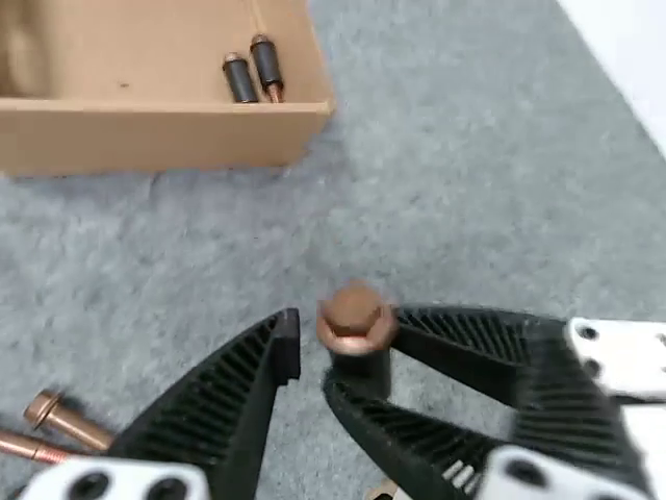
As seen in the photo, which lies farther from the camera: point (85,66) or the dark sleeve located at (361,371)?
Answer:
Point (85,66)
Let me know the depth of point (262,233). A rough figure will do.
Answer:
About 33 centimetres
Point (338,347) — depth? A rough figure will do.
Answer:
About 13 centimetres
I'd like to know which is nearer the camera: point (137,368) or point (325,293).
Answer:
Point (137,368)
The dark sleeve located at (361,371) and point (329,424): distance? A rough figure will do.
Answer:
About 17 centimetres
How much distance separates the camera from point (206,328)? A rough figure will do.
Answer:
About 29 centimetres
Estimate how far from the lens point (329,424) is. A rough figure will do.
Answer:
About 29 centimetres
